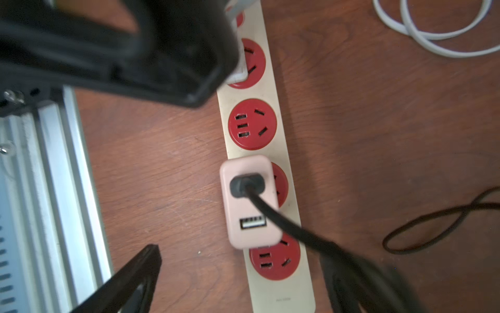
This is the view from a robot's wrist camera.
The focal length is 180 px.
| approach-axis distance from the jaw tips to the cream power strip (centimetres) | 6.9 |
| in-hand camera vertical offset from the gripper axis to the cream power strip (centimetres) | up: 6.0 |
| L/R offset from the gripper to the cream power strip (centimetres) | right: 0.4 |
